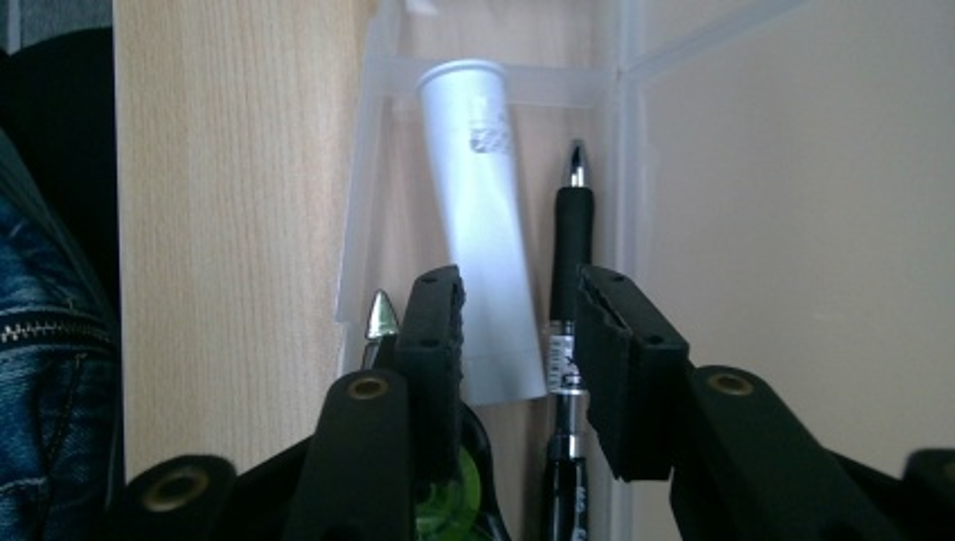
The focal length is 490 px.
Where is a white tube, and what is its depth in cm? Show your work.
Location: (480, 204)
Endpoints: (458, 62), (506, 399)
Apparent size = √((506 − 458)² + (399 − 62)²) = 340 px
Physical size ≈ 9.2 cm
Distance = focal length × physical size / apparent size = 490 × 9.2 / 340 = 13.3 cm
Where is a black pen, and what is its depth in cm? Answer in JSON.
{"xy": [570, 237], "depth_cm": 14.1}
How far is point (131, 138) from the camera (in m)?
0.15
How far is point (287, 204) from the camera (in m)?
0.15
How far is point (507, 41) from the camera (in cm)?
15.6
